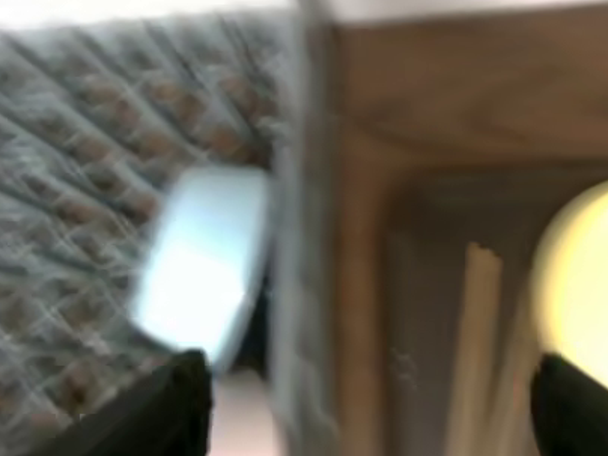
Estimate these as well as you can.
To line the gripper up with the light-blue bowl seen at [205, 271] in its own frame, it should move 0.081 m to the left and 0.063 m down.
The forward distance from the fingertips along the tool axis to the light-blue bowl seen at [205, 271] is 0.129 m.
